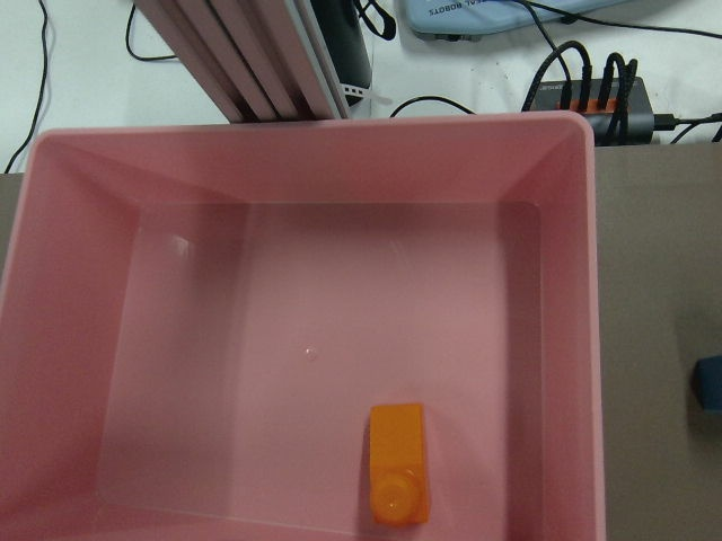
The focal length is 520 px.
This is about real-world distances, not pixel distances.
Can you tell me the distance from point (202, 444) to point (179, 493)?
3.4 cm

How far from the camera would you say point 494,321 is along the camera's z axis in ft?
1.118

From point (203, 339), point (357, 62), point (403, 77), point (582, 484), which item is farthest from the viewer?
point (403, 77)

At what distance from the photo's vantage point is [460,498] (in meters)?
0.319

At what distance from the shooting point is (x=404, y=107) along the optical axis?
51.9 centimetres

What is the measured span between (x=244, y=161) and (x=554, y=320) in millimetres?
213

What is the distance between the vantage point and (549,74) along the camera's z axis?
0.498 m

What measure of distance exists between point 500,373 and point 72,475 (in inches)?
11.41

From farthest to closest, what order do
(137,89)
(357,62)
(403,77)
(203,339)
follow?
(137,89) → (403,77) → (357,62) → (203,339)

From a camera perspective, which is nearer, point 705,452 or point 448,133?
point 448,133

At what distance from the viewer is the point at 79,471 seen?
352mm

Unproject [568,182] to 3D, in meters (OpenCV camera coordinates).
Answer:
(0.112, -0.047, 0.284)

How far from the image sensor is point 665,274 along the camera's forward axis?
33.3cm

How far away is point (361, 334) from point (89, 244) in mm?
198

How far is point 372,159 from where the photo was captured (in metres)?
0.314

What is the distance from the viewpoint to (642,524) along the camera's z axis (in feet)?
0.985

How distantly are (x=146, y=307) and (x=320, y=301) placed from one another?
135 mm

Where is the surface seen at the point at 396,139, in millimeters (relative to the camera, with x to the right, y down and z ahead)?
(19, -72, 289)

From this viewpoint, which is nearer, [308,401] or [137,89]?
[308,401]

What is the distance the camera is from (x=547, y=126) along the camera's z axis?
10.49 inches

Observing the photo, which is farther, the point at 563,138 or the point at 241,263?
the point at 241,263

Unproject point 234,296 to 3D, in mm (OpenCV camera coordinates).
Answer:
(-93, 20, 379)

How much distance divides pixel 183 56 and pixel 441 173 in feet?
0.529
